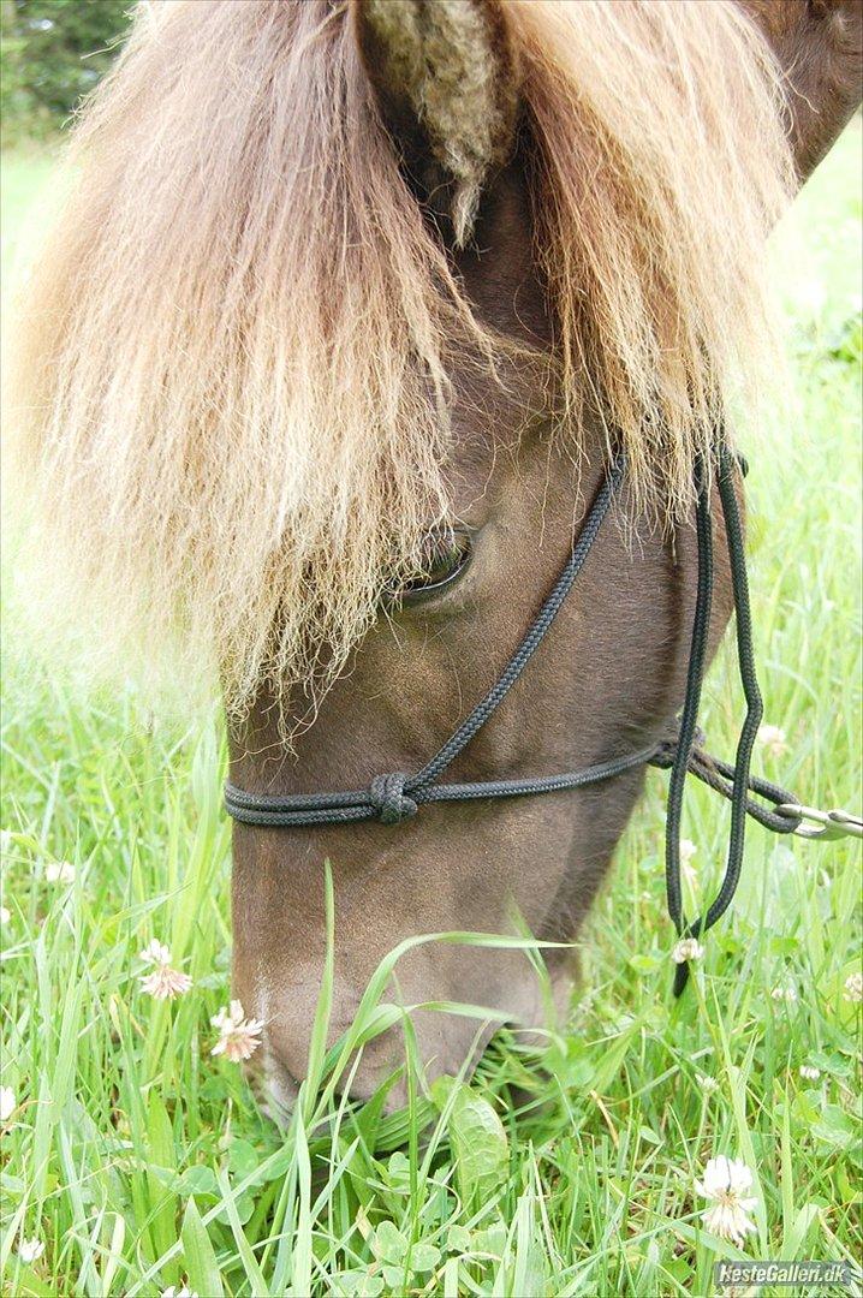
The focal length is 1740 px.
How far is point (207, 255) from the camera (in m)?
0.555
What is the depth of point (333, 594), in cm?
56.0
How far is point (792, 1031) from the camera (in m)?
0.679
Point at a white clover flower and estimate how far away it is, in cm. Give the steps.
Position in the image: (727, 1198)
Endpoints: (721, 1154), (733, 1243)
Size in the image = √((733 − 721)² + (1243 − 1154)²) = 90 px
Real size ≈ 2.8 cm
Distance from the camera = focal length × real size ÷ size in the image = 1740 × 2.8 ÷ 90 = 54.1 cm
